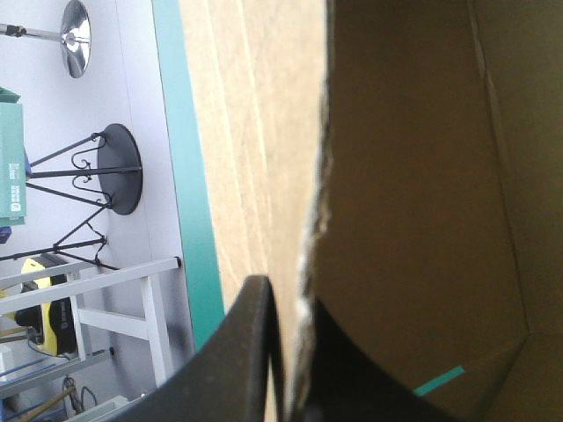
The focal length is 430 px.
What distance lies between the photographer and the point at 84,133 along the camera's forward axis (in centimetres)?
214.5

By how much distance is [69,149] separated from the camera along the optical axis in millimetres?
2100

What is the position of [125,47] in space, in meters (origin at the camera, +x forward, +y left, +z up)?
(1.815, 0.631, 0.591)

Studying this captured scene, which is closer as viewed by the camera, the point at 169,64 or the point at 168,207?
the point at 169,64

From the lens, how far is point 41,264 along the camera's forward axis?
7.322ft

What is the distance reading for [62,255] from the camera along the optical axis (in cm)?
231.1

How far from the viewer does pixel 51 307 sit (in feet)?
6.95

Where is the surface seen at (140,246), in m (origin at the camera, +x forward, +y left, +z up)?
(1.905, 0.600, -0.250)

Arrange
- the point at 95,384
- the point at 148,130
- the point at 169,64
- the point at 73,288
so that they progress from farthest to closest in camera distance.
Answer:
the point at 95,384
the point at 148,130
the point at 73,288
the point at 169,64

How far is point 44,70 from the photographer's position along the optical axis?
7.728 feet

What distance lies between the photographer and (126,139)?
187.2 cm

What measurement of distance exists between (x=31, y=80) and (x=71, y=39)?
53.3 cm

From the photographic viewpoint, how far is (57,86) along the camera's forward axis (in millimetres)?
2274

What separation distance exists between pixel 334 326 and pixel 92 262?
7.560ft

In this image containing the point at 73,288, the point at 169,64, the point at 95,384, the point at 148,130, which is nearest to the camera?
the point at 169,64

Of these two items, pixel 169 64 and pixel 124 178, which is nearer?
pixel 169 64

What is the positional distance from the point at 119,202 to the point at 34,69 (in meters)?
1.07

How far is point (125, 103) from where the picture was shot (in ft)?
6.10

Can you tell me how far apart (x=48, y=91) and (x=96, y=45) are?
1.904ft

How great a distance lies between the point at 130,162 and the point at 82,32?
71.0 centimetres

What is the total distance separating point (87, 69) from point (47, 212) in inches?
34.69

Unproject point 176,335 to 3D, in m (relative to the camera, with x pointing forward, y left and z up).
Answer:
(1.794, 0.416, -0.600)
